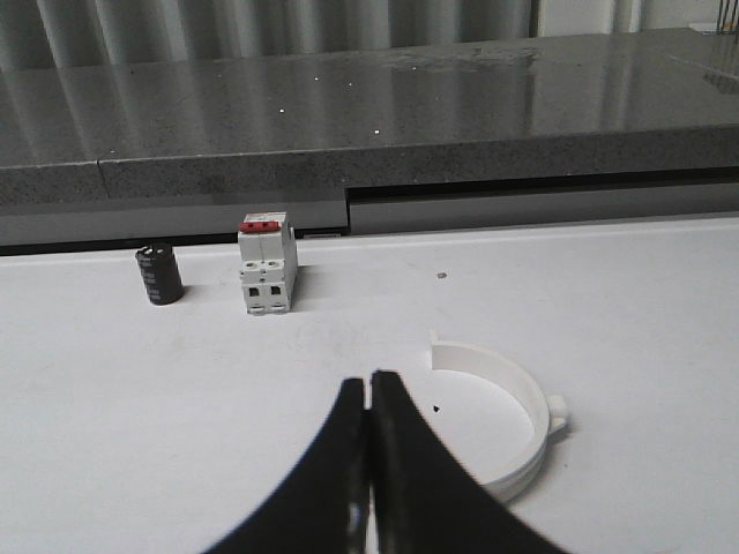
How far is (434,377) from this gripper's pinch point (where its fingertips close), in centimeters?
28.0

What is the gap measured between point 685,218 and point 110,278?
563 mm

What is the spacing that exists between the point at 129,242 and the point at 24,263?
0.10 m

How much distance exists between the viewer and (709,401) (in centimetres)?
35.3

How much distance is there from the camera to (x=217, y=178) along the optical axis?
538 mm

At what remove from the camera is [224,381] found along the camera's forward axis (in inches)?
15.69

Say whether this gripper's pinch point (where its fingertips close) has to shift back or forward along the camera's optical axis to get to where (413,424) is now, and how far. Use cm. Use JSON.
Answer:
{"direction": "back", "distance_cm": 2.5}

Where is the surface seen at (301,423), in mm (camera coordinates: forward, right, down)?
(359, -40, 101)

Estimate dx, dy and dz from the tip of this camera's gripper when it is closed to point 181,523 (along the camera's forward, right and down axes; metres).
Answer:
(0.185, -0.100, 0.105)

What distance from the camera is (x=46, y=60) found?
109.2 cm

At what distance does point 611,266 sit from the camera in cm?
50.2

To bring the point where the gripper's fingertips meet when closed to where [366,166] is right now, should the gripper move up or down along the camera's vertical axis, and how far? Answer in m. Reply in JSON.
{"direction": "up", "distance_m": 0.123}

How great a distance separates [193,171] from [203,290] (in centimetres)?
11.4

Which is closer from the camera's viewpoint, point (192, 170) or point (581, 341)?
point (581, 341)

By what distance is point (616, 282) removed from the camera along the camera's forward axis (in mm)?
479

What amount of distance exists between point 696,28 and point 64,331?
108.8cm

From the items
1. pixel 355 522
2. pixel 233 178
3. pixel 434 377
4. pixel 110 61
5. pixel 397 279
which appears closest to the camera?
pixel 355 522

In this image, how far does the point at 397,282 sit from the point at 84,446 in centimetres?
26.7

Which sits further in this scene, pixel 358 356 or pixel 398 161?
pixel 398 161

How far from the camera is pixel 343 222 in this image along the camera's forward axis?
1.915 ft

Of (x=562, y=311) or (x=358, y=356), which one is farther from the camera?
(x=562, y=311)

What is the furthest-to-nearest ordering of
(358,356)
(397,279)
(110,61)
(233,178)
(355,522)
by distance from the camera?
(110,61)
(233,178)
(397,279)
(358,356)
(355,522)

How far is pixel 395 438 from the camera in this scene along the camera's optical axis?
0.09 meters

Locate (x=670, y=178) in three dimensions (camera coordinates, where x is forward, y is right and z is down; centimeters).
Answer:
(57.1, 30.3, -8.5)

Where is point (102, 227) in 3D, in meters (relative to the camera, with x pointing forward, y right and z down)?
(0.595, -0.274, -0.037)

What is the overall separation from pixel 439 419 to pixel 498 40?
0.84 m

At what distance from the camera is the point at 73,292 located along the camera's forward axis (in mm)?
523
